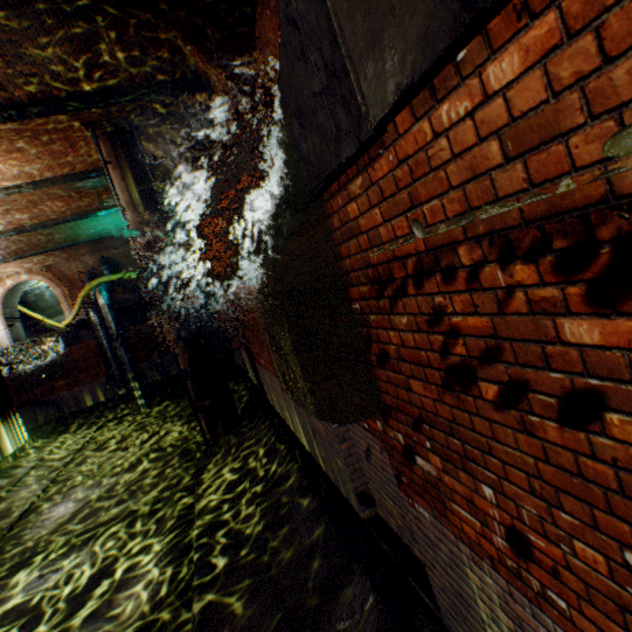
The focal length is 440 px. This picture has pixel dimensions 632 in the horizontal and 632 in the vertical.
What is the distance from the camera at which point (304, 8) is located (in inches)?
78.7

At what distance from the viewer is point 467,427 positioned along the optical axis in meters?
2.11

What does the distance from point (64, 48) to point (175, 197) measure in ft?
45.6

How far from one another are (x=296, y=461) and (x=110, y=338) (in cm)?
2065

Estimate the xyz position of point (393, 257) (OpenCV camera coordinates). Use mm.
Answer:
(412, -308, 2231)

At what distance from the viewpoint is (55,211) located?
18.8 meters

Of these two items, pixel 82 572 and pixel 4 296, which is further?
pixel 4 296

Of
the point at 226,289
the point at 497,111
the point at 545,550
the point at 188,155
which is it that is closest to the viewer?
the point at 497,111

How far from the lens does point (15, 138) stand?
1237 cm

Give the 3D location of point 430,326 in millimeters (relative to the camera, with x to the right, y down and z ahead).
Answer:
(571, 45, 2109)

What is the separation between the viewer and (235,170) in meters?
16.1

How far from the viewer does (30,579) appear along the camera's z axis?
32.6 ft

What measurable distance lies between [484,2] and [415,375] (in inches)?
72.7

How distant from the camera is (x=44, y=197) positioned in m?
17.4

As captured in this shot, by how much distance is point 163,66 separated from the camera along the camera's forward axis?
10.4 m

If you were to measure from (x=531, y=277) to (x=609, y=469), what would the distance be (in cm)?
65

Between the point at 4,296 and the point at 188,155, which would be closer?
the point at 188,155

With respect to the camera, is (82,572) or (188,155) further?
(188,155)

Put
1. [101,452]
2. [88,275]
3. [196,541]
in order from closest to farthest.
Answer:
[196,541]
[101,452]
[88,275]

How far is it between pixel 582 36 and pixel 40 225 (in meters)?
22.1

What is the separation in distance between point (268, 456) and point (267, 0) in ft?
31.4

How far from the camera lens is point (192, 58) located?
1036 centimetres

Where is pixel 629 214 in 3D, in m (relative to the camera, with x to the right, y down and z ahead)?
(0.75, -0.24, 0.96)
